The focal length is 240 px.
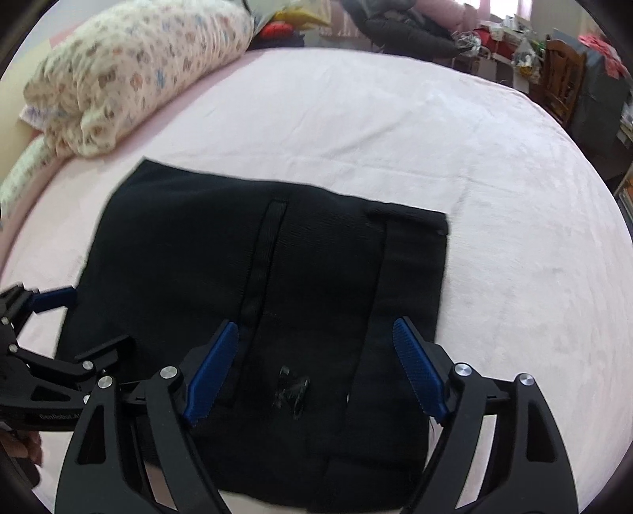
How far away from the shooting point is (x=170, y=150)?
0.296 metres

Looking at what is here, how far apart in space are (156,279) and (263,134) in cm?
23.9

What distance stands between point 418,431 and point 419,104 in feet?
1.508

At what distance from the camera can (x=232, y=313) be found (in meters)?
0.133

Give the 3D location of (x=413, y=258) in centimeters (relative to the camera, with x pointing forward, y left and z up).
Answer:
(13.5, -5.6, 0.0)

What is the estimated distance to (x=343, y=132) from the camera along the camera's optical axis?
0.948 feet

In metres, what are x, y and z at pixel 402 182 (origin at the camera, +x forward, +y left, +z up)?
(0.237, -0.089, 0.079)

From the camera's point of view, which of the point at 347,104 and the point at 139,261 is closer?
the point at 139,261

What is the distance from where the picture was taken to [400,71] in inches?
18.07

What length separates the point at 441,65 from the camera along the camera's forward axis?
0.552 m

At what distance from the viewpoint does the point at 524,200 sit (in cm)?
22.6

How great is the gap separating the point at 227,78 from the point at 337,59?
0.300 m

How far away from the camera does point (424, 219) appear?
0.465 feet

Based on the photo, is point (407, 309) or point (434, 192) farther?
point (434, 192)

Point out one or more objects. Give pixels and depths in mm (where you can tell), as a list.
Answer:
- patterned quilt (131,71)
- pink bed (395,131): 292 mm

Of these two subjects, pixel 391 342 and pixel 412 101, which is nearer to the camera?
pixel 391 342

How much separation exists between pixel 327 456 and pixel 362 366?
0.163 ft

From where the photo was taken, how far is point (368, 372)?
11.2cm
